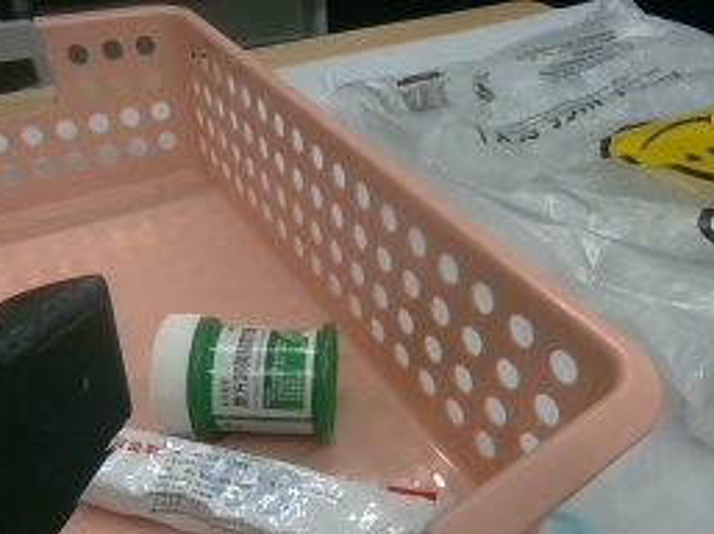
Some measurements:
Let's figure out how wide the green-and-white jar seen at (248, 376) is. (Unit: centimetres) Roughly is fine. 3 centimetres
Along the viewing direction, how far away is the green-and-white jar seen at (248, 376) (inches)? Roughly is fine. 7 inches
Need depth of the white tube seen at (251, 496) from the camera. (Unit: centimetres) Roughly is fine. 18 centimetres
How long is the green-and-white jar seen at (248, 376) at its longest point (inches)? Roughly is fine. 2 inches
